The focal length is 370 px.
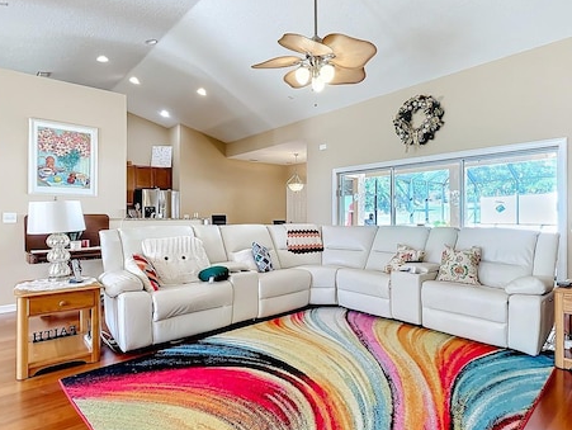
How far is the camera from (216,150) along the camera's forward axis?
913 centimetres

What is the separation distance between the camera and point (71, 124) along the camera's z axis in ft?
16.6

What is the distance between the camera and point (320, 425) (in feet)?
6.30

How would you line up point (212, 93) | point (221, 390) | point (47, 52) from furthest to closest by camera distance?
1. point (212, 93)
2. point (47, 52)
3. point (221, 390)

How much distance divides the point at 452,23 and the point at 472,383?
144 inches

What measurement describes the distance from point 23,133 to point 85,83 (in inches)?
90.9

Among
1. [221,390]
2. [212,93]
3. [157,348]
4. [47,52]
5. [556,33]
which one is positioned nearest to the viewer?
[221,390]

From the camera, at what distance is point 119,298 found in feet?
9.74

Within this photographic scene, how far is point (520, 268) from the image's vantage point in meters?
3.27

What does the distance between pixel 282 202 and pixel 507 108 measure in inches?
266

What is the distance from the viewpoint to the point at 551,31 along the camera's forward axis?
3.80 meters

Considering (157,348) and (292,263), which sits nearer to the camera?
(157,348)

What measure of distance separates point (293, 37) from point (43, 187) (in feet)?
13.0

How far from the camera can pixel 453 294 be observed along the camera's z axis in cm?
318

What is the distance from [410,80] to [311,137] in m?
2.27

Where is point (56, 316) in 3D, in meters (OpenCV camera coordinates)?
(-2.45, 1.09, 4.12)

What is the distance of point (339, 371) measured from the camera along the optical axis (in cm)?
257

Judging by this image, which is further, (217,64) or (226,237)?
(217,64)

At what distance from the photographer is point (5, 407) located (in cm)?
222

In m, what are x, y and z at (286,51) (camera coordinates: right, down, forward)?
(0.02, -2.17, 4.93)

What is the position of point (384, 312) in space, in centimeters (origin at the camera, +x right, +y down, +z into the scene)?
(104, 101, 376)

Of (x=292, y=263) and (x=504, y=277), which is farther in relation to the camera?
(x=292, y=263)

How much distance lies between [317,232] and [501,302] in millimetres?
2548
